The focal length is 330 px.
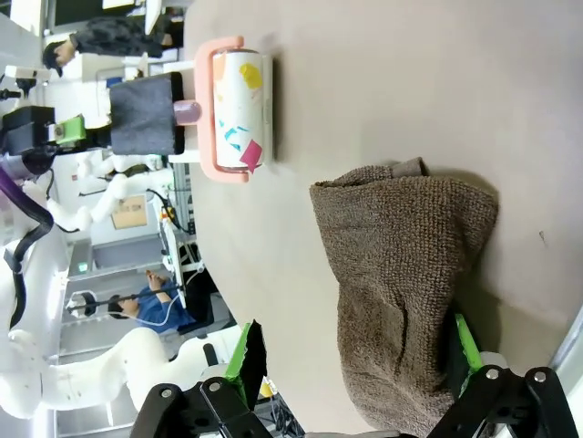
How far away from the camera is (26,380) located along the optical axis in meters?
0.503

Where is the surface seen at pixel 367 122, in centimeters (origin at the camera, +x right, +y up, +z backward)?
(5.0, 6.5, -19.3)

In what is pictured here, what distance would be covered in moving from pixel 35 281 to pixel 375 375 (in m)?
4.369

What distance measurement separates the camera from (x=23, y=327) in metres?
2.489

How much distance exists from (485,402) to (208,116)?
29.0cm

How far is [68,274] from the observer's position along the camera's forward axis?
443.5cm

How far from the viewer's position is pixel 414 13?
0.138 m

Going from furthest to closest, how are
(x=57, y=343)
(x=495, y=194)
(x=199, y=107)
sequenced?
1. (x=57, y=343)
2. (x=199, y=107)
3. (x=495, y=194)

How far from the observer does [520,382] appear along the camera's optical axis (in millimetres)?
70

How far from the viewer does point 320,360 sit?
1.015 ft

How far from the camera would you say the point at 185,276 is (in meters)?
2.197

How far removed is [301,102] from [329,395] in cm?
27.6

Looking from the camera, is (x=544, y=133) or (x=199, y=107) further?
(x=199, y=107)

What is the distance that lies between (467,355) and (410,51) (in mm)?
146

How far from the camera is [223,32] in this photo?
398 millimetres

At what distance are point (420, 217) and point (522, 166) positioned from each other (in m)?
0.050

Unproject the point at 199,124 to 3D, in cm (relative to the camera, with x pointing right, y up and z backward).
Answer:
(-8.2, 9.7, -29.4)

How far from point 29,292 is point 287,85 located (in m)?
4.065

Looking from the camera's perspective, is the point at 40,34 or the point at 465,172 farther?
the point at 40,34

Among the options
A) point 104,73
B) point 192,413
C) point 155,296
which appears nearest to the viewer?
point 192,413

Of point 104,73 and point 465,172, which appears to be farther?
point 104,73

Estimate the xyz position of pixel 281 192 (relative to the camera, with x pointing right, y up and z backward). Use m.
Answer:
(-0.005, 0.035, -0.322)

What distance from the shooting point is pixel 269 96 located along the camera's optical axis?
0.957 ft
